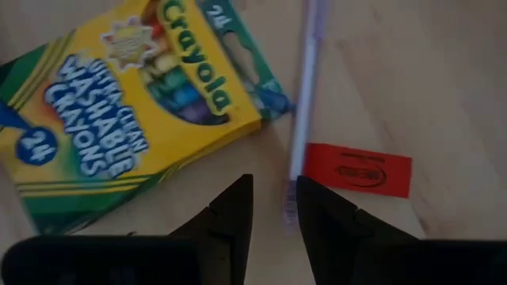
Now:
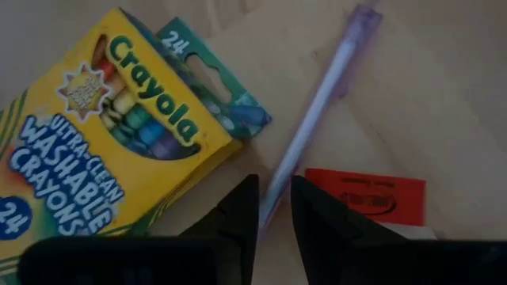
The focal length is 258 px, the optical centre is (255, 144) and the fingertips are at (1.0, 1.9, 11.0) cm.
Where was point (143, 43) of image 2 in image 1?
[195, 11]
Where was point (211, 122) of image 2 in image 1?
[244, 98]
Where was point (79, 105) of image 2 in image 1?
[121, 55]
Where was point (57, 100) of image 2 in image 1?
[100, 45]
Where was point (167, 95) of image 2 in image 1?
[208, 64]
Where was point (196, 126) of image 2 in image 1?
[230, 98]
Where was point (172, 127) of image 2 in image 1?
[206, 95]
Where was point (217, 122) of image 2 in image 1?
[250, 99]
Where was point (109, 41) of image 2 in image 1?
[163, 1]
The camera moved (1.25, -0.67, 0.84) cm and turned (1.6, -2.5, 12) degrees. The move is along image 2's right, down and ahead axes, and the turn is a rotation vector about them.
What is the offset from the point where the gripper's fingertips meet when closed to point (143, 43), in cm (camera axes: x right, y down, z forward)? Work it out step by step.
In image 1: (195, 11)
Lens distortion: small
With the camera's turn undone = (195, 11) rotated by (-1.6, 2.5, -12) degrees = (183, 35)
Disparity in x = 183 - 143 = 40 px
Pixels from centre = 183 - 255 = -72 px
Depth = (focal length · move right - pixels from centre · move ahead) / disparity = (258 · 1.25 - (-72) · 0.84) / 40 = (322.5 - (-60.48)) / 40 = 382.98 / 40 = 9.6 cm
Right of the camera = (x - centre x) · depth / focal length = (143 - 255) · 9.6 / 258 = -4.2 cm
Down from the camera = (y - centre y) · depth / focal length = (43 - 144) · 9.6 / 258 = -3.8 cm
Offset = (right, down, depth) - fingertips = (-4.2, -3.8, 9.6) - (1.0, 1.9, 11.0) = (-5.2, -5.7, -1.4) cm
If I closed now, would that point be between the fingertips? no
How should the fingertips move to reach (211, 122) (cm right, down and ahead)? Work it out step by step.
In image 1: (244, 98)
Lens distortion: small
With the camera's turn undone = (244, 98) rotated by (-1.6, 2.5, -12) degrees = (247, 108)
Disparity in x = 247 - 211 = 36 px
Pixels from centre = 247 - 255 = -8 px
Depth = (focal length · move right - pixels from centre · move ahead) / disparity = (258 · 1.25 - (-8) · 0.84) / 36 = (322.5 - (-6.72)) / 36 = 329.22 / 36 = 9.1 cm
Right of the camera = (x - centre x) · depth / focal length = (211 - 255) · 9.1 / 258 = -1.6 cm
Down from the camera = (y - centre y) · depth / focal length = (122 - 144) · 9.1 / 258 = -0.8 cm
Offset = (right, down, depth) - fingertips = (-1.6, -0.8, 9.1) - (1.0, 1.9, 11.0) = (-2.6, -2.7, -1.9) cm
If I closed now, would that point be between the fingertips? no
